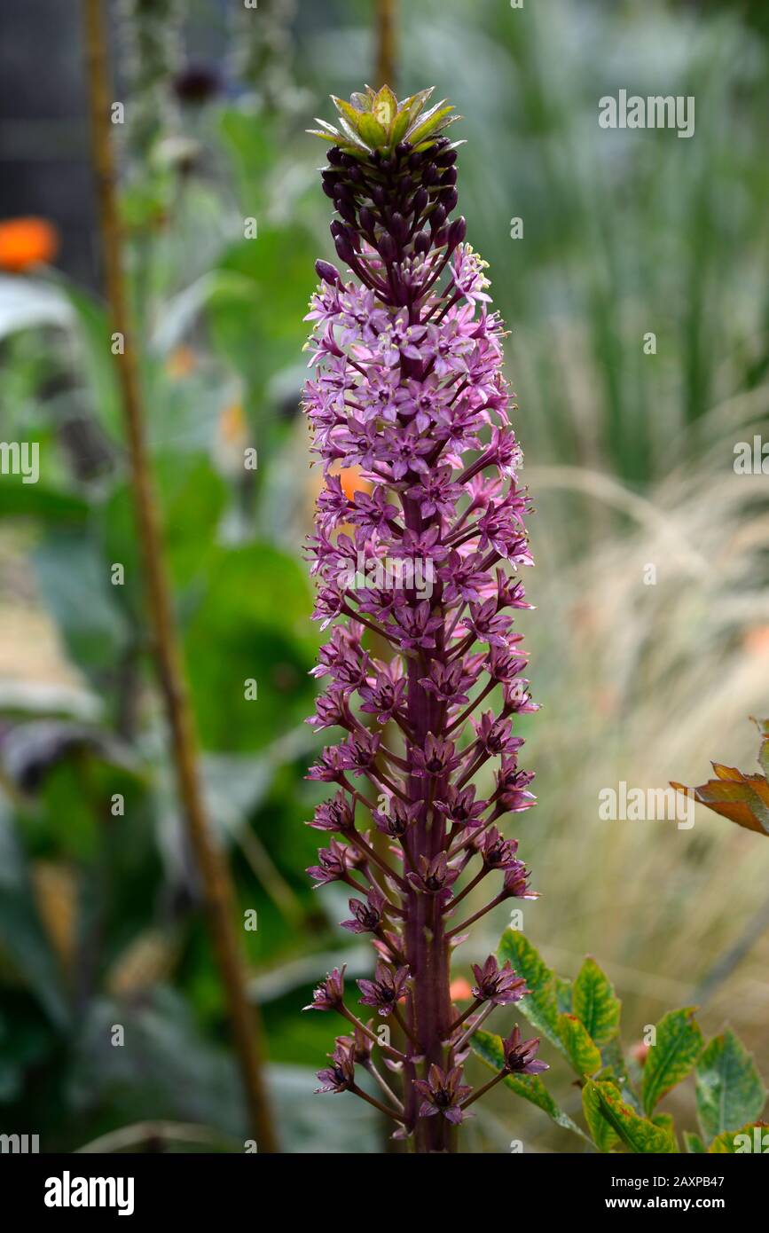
Input: From where this photo was taken, how far away is the pineapple lily flower spike (m)?
Output: 0.573m
Input: For this image, determine the depth of the spot at column 451, row 414. In m, please.
Output: 0.566m
Input: Find the depth of the large green leaf at column 535, row 983. In m, please.
Output: 0.644m
Input: Distance of the pineapple lily flower spike at column 415, row 612 relative to the large green leaf at column 535, row 983 (m)?
Output: 0.143m
